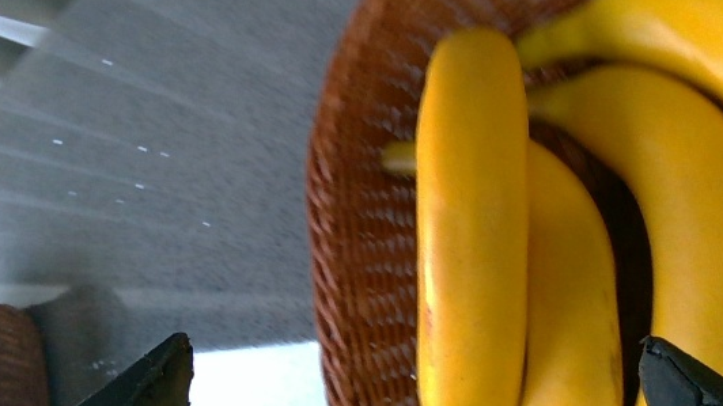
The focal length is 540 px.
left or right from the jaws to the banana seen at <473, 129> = right
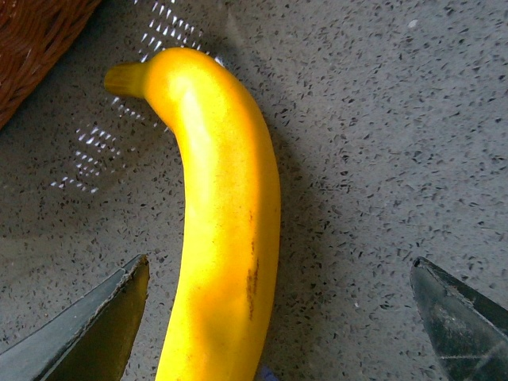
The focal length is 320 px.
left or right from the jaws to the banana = left
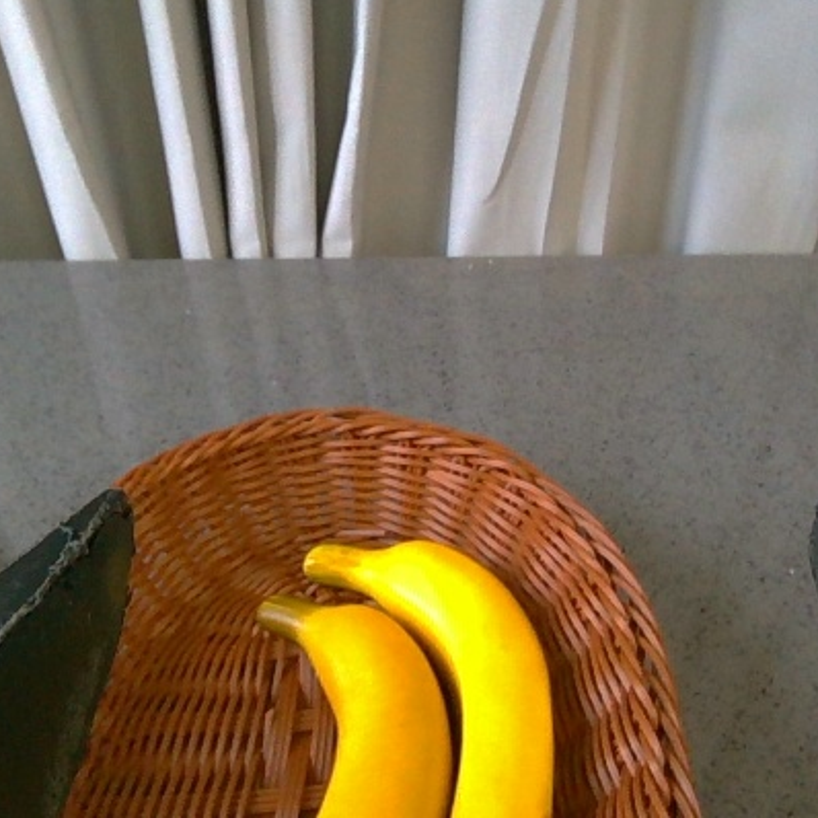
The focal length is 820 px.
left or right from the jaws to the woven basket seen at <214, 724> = left
